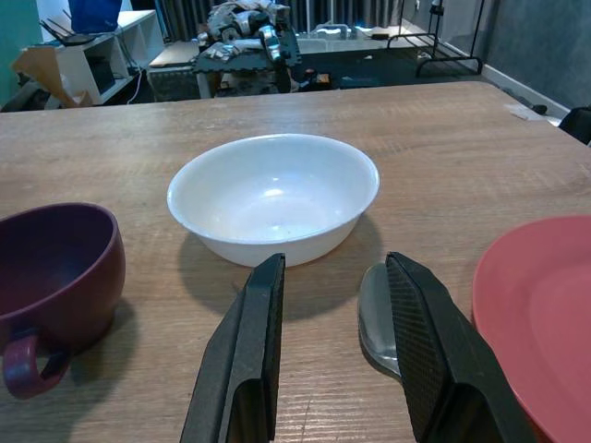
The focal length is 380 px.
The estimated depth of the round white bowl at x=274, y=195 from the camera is 0.336 metres.
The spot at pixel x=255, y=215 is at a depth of 0.318 metres.
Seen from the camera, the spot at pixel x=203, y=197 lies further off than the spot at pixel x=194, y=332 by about 0.069 metres.
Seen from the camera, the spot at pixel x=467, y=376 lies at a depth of 0.065 metres.
